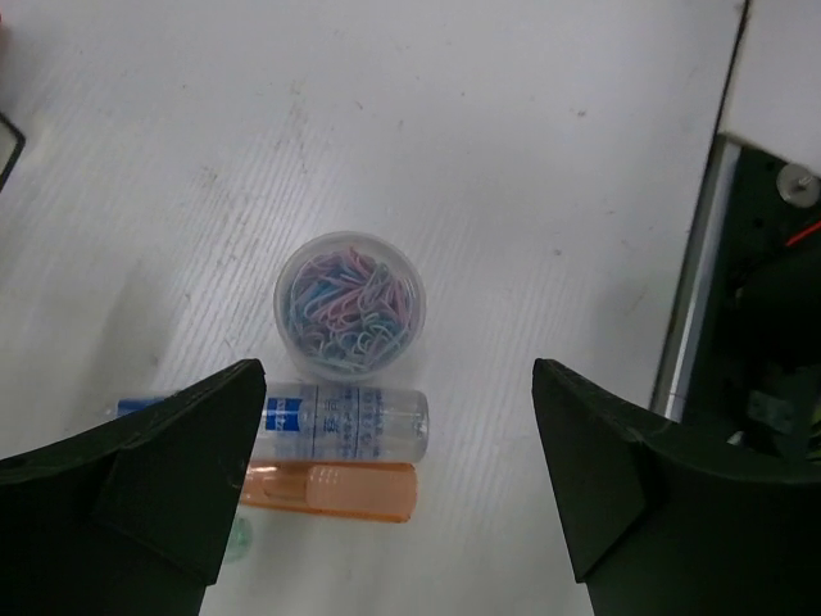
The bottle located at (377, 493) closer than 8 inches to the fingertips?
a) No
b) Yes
b)
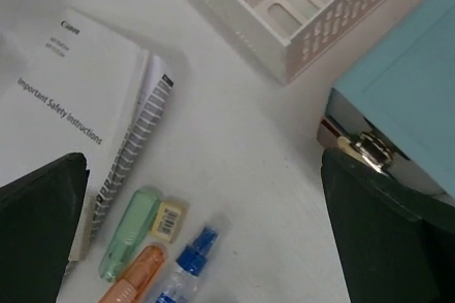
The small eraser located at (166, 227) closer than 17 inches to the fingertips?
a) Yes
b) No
a)
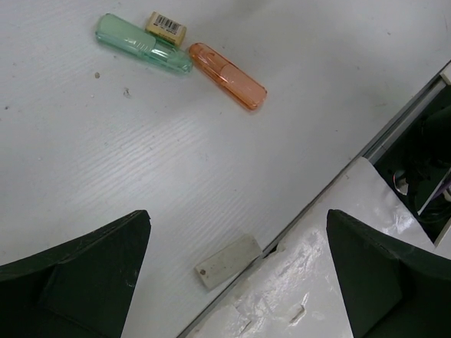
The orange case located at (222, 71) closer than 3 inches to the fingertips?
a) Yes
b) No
b)
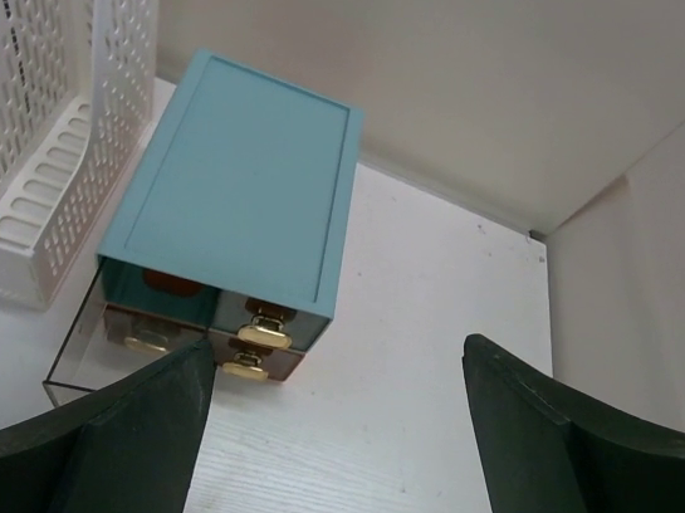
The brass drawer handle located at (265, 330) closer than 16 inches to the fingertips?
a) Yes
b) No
a)
